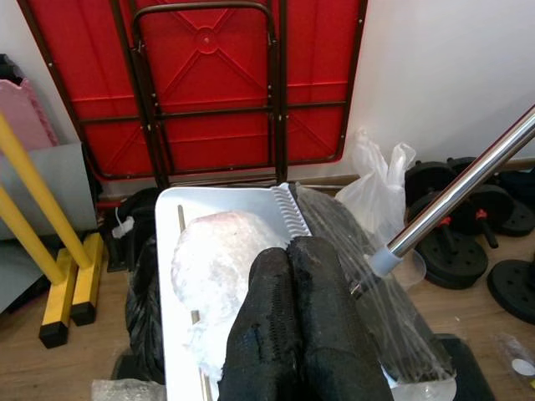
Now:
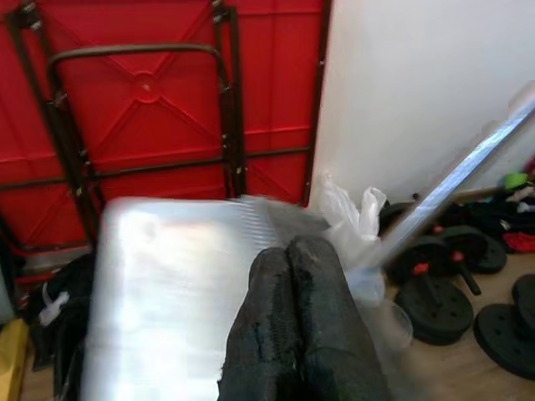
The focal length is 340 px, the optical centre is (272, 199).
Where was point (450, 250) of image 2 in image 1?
[475, 207]
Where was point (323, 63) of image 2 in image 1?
[362, 20]
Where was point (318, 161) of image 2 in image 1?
[354, 118]
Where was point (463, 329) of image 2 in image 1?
[475, 275]
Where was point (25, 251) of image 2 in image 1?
[104, 177]
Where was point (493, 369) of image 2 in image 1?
[499, 312]
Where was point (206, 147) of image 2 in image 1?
[254, 96]
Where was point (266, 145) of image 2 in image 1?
[306, 98]
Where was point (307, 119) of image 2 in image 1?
[345, 75]
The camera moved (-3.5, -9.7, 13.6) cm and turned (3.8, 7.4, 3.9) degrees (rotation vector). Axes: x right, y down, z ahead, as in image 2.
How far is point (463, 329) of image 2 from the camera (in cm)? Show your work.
In image 1: (475, 275)
Lens distortion: small
With the camera's turn undone = (475, 275) rotated by (-3.8, -7.4, -3.9) degrees = (427, 281)
Shift in y = 281 - 329 = -48 px
Pixels from centre = 281 - 199 = 82 px
Depth = (focal length * move down - pixels from centre * move ahead) / shift = (340 * (-9.7) - 82 * 13.6) / (-48) = (-3298 - 1115.2) / (-48) = -4413.2 / (-48) = 91.9 cm
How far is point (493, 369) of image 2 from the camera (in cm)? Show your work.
In image 1: (499, 312)
Lens distortion: small
With the camera's turn undone = (499, 312) rotated by (-3.8, -7.4, -3.9) degrees = (452, 315)
Shift in y = 315 - 369 = -54 px
Pixels from centre = 315 - 199 = 116 px
Depth = (focal length * move down - pixels from centre * move ahead) / shift = (340 * (-9.7) - 116 * 13.6) / (-54) = (-3298 - 1577.6) / (-54) = -4875.6 / (-54) = 90.3 cm
